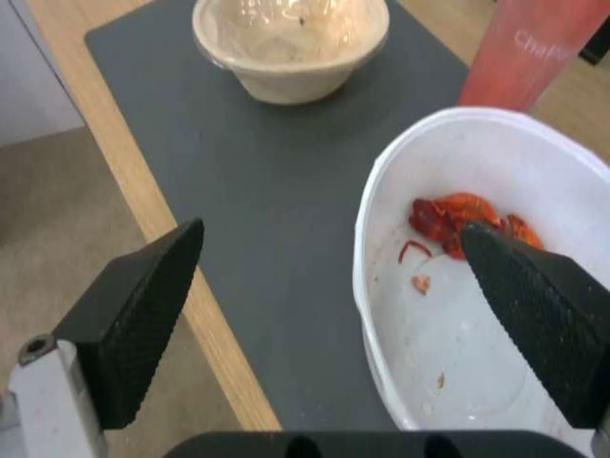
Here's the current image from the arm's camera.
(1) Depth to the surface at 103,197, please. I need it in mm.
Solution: 1205 mm
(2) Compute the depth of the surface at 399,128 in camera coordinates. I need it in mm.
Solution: 368 mm
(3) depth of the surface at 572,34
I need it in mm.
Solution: 220 mm
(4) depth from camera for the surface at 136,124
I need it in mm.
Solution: 357 mm
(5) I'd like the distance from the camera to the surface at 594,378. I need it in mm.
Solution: 71 mm
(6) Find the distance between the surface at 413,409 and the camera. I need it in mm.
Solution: 256 mm
